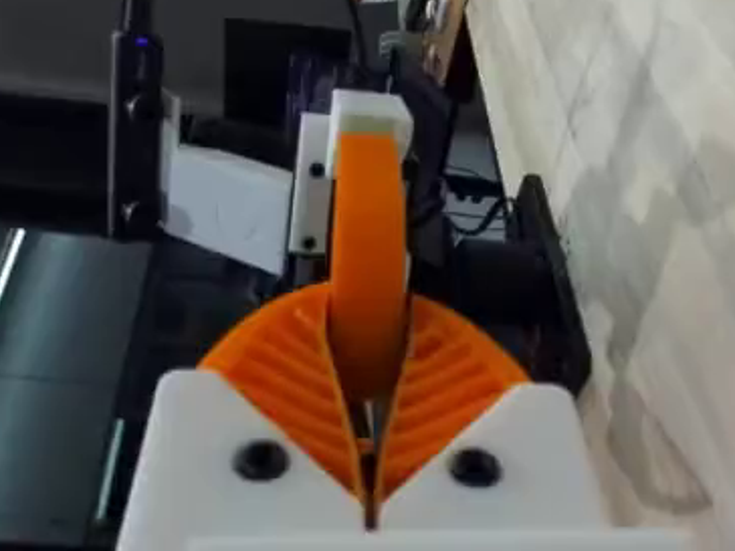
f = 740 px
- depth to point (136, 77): 0.424 m
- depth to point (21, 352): 3.047 m
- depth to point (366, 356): 0.180 m
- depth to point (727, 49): 0.350 m
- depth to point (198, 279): 3.442 m
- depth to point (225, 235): 0.424 m
